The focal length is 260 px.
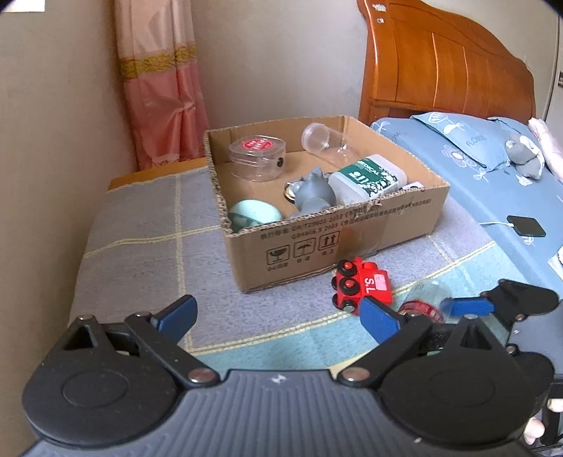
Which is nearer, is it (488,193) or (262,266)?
(262,266)

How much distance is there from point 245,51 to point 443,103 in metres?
0.931

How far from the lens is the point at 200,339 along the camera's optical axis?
205 mm

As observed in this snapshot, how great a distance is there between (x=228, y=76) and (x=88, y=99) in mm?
628

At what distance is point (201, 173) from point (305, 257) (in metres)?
0.248

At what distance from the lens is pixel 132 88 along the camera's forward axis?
54.2 centimetres

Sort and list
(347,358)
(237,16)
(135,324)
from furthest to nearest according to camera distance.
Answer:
(237,16) > (347,358) > (135,324)

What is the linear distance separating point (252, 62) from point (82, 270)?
0.949 meters

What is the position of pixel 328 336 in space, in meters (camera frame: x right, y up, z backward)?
(0.042, -0.086, -0.209)

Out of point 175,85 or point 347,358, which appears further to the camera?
point 175,85

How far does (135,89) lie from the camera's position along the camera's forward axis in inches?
21.52

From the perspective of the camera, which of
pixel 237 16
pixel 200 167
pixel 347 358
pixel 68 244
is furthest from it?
pixel 237 16

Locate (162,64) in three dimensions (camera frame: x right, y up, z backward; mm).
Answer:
(-298, 436, -514)

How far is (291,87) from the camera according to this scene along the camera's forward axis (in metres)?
0.967

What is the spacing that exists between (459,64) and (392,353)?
1466 millimetres

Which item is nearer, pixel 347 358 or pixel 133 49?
pixel 347 358

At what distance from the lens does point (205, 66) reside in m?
0.815

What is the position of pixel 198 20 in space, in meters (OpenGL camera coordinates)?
(-0.293, 0.785, -0.683)

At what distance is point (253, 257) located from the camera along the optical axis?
209 mm

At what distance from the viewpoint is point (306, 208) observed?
24.9 centimetres

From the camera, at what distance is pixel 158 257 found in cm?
26.9

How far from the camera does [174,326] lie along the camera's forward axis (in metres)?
0.104

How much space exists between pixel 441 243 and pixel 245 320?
254mm
